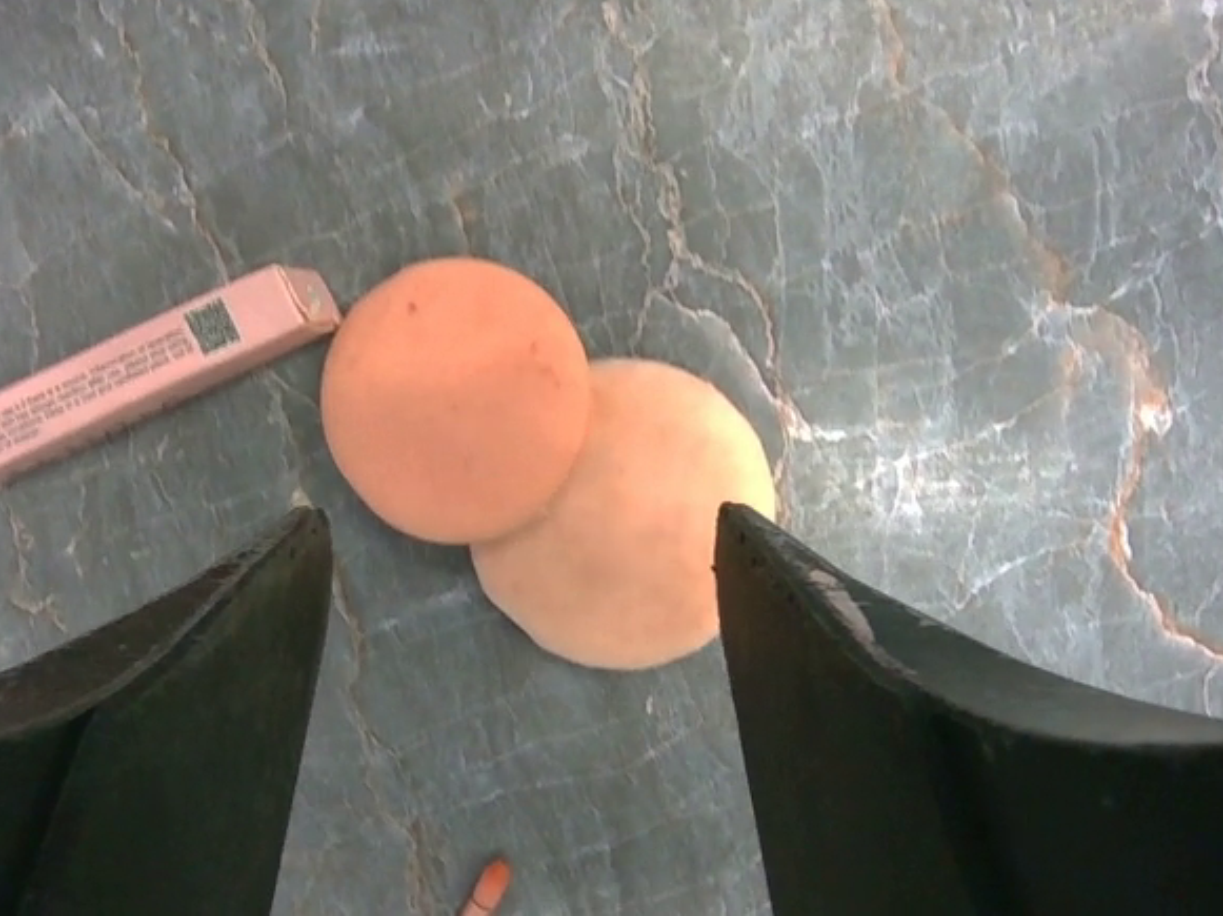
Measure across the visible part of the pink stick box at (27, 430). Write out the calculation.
Actual size ≈ 1.5 cm
Endpoints: (8, 388), (42, 461)
Size in pixels = √((42 − 8)² + (461 − 388)²) = 81 px
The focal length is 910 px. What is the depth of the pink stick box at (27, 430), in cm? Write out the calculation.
Distance = focal length × actual size / size in pixels = 910 × 1.5 / 81 = 16.9 cm
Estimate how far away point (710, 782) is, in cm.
19.0
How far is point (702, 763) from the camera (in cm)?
18.9
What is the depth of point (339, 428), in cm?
17.4
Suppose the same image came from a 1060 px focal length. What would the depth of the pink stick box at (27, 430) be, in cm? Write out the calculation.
Distance = focal length × actual size / size in pixels = 1060 × 1.5 / 81 = 19.6 cm
